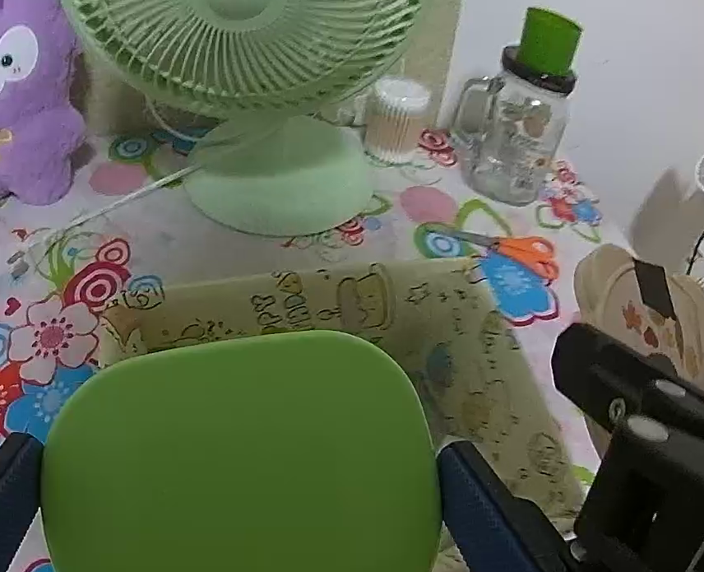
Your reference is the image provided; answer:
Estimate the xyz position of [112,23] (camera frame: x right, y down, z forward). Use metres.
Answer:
(-0.130, -0.155, 0.239)

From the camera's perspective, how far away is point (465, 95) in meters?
0.447

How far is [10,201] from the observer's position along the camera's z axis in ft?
1.284

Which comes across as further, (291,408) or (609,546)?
(291,408)

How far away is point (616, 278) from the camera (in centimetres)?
13.7

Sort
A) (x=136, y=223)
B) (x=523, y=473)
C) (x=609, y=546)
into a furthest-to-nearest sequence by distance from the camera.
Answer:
(x=136, y=223) > (x=523, y=473) > (x=609, y=546)

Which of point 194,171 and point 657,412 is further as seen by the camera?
point 194,171

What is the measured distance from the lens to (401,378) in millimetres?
118

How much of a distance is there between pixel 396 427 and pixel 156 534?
0.059 m

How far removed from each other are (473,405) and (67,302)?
285 millimetres

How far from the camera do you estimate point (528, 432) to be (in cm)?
22.3

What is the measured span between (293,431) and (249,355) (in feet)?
0.065

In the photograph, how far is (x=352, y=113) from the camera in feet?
1.708

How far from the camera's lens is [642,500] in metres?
0.060

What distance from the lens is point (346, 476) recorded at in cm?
10.7

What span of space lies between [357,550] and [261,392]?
0.042 m

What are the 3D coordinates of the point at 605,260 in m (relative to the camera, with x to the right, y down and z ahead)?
(0.077, -0.008, 0.139)

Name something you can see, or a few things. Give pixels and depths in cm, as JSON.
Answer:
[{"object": "storage box", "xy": [492, 374], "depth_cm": 25.1}]
